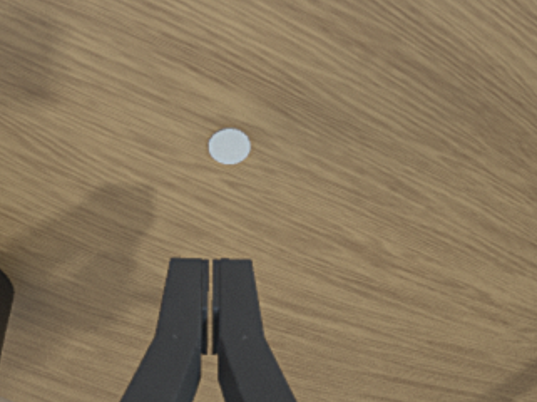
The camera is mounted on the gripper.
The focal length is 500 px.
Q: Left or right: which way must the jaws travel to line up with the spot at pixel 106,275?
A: Confirmed: left.
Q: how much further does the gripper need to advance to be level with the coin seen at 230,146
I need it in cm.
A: Still 9.2 cm.
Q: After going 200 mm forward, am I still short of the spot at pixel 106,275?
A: no
